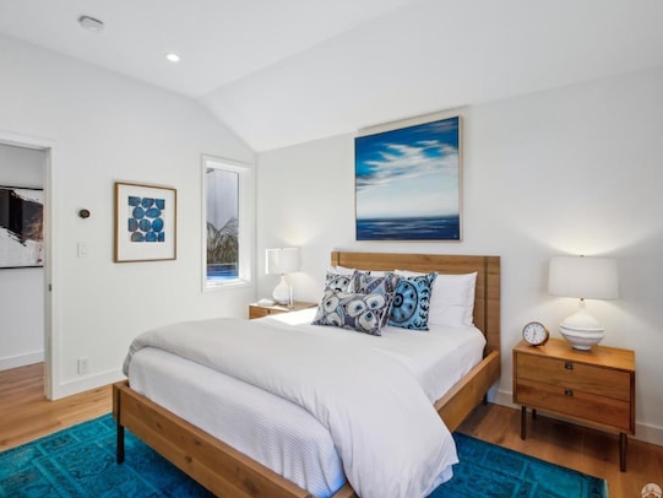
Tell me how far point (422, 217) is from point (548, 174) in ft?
3.26

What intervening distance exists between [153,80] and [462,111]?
2779 millimetres

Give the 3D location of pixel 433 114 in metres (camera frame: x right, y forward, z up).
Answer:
(0.85, 3.21, 1.13)

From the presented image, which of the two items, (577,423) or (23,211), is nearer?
(577,423)

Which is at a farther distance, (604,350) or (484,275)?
(484,275)

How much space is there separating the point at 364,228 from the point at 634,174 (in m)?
2.05

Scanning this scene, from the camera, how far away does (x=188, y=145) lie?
3.95m

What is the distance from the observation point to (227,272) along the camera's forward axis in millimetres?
4569

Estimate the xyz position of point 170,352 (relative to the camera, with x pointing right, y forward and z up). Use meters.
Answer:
(-0.90, 2.18, -0.58)

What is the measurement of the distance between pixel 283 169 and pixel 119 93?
1726 mm

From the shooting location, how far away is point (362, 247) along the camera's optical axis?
12.3 feet

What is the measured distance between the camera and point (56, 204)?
306 cm

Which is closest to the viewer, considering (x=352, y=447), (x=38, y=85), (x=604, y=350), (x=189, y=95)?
(x=352, y=447)

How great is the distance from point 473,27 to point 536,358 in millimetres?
2114

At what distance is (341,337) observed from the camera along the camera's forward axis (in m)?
2.42

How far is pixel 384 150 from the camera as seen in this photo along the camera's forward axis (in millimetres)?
3501

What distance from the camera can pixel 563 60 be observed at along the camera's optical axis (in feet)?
8.14

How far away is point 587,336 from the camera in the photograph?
2.35 meters

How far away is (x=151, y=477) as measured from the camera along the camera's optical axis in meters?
2.08

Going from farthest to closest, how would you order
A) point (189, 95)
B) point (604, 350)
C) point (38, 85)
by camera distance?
point (189, 95), point (38, 85), point (604, 350)

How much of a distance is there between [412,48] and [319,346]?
2.13 meters

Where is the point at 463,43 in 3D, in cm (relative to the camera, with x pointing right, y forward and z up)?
(88, 254, 137)

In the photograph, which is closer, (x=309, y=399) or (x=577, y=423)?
(x=309, y=399)
